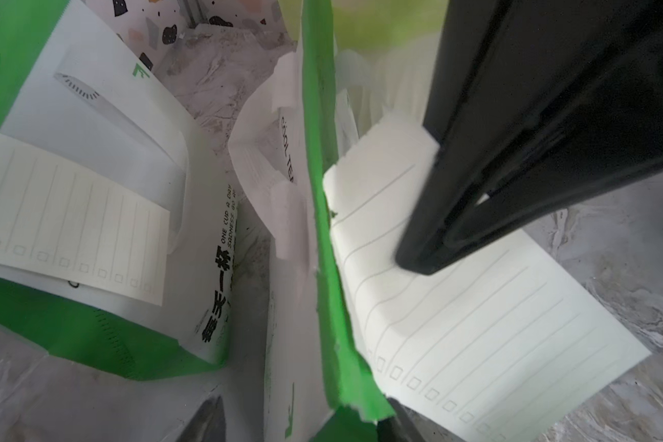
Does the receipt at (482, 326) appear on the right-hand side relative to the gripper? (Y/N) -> Y
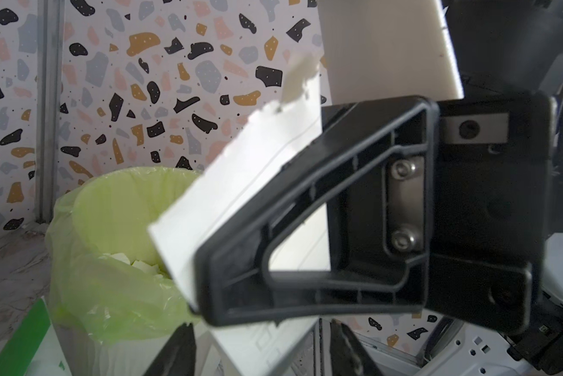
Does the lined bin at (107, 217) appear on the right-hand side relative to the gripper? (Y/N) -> N
